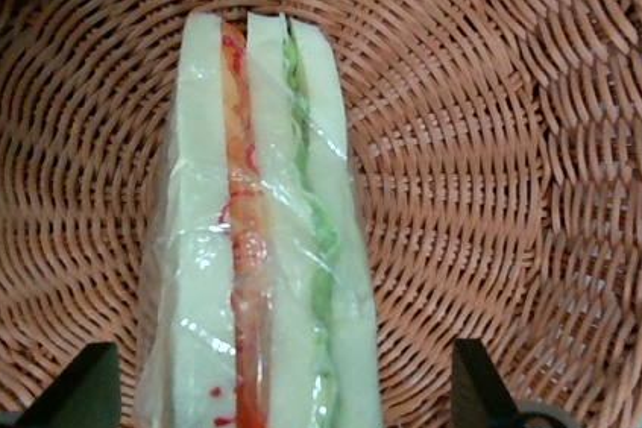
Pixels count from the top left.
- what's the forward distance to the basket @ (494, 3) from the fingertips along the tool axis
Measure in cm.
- 7.2 cm.
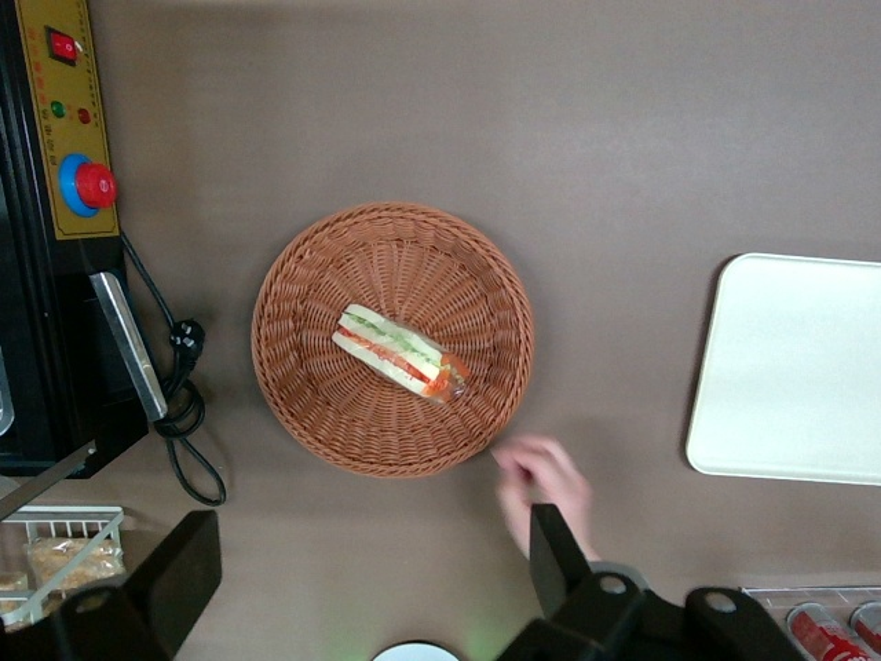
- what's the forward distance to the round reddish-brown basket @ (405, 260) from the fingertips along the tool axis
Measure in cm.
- 42.8 cm.
